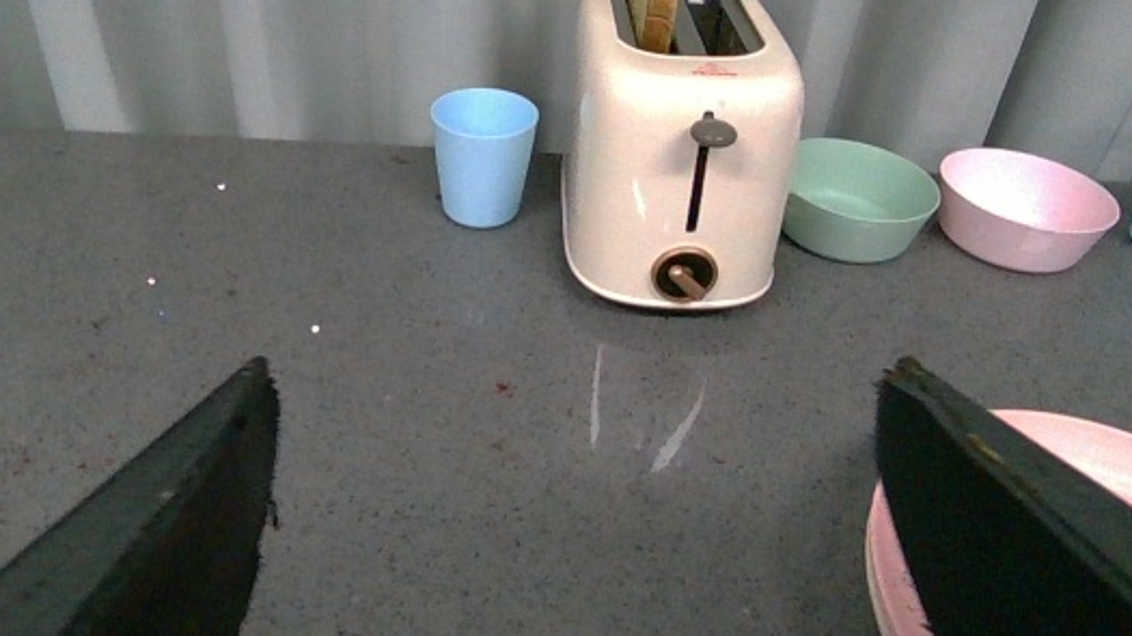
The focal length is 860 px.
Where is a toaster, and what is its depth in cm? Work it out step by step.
Location: (684, 132)
Edge pixels: (575, 130), (794, 153)
Size in pixels = sqrt((794 - 575)**2 + (153 - 130)**2) = 220 px
Physical size ~ 12.9 cm
Depth = focal length * physical size / size in pixels = 860 * 12.9 / 220 = 50.4 cm
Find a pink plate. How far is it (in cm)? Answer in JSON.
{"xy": [1126, 464], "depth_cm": 43.0}
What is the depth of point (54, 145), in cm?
73.4
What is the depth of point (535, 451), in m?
0.460
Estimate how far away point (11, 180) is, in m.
0.682
